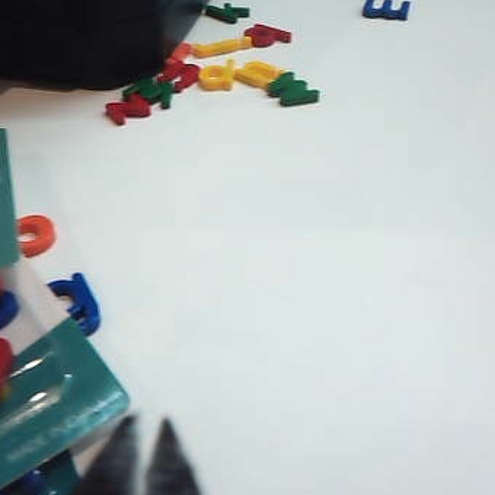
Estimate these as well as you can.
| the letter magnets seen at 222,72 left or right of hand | right |
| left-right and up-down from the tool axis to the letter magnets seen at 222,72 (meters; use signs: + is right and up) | 0.013, -0.067 |
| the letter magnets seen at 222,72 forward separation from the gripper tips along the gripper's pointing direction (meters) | 0.348 |
